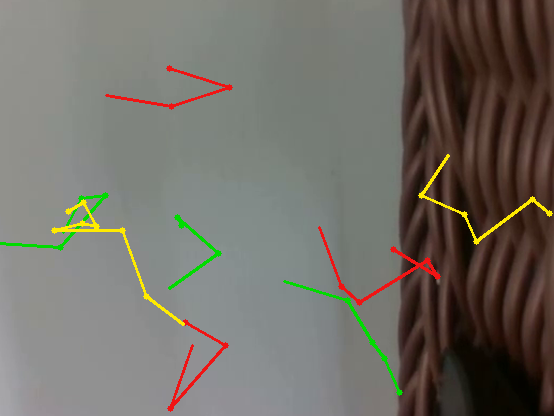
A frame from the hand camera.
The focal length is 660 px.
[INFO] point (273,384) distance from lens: 229 millimetres.
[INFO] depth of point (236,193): 209 millimetres.
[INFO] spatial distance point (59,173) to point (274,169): 67 millimetres.
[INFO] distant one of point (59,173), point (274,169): Point (274,169).
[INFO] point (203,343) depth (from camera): 214 millimetres.
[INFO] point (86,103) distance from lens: 185 millimetres.
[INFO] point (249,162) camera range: 209 millimetres.
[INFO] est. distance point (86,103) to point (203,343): 85 millimetres.
